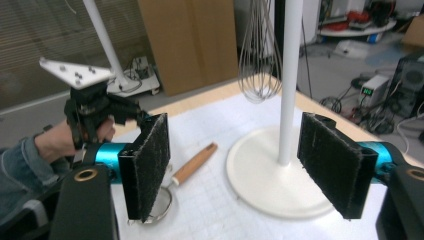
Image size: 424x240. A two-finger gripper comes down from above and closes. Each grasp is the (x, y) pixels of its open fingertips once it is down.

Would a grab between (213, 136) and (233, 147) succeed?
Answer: No

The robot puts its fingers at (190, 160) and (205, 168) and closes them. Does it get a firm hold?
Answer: Yes

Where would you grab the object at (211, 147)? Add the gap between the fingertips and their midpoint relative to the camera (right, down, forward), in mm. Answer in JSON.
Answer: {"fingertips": [[186, 160], [204, 174]], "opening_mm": 57, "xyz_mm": [-33, 92, 422]}

